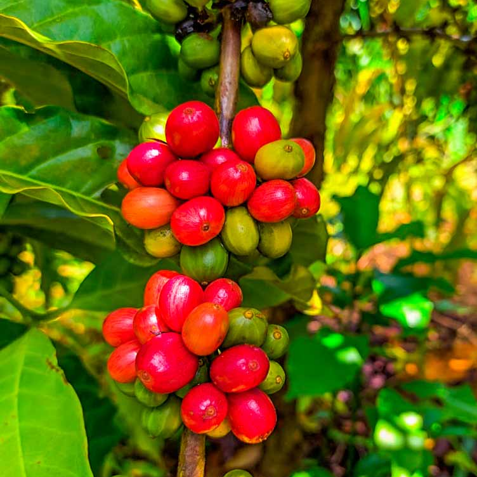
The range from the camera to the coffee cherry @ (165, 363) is 222 millimeters.
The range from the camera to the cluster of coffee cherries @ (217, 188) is 238 millimeters.
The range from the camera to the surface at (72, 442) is 263 millimeters.
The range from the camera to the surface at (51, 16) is 269 millimeters.
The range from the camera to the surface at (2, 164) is 278 millimeters.
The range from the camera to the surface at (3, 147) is 280 millimeters.
